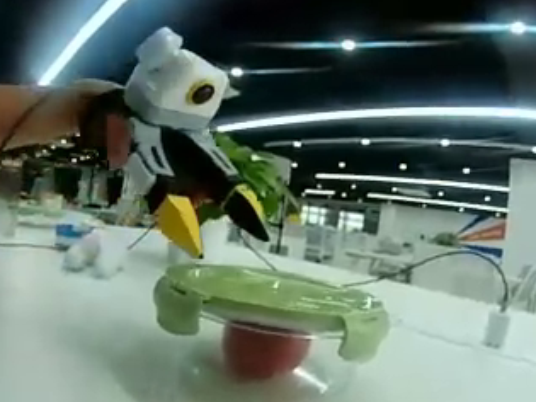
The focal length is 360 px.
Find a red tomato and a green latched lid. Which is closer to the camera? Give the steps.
Red tomato: pixel (259, 353), depth ≈ 26.4 cm
Green latched lid: pixel (278, 305), depth ≈ 20.9 cm
Depths: 20.9 < 26.4
Answer: green latched lid
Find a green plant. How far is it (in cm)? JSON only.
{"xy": [256, 166], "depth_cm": 75.3}
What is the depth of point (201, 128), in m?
0.334
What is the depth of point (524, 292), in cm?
202.7
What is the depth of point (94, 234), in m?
0.654
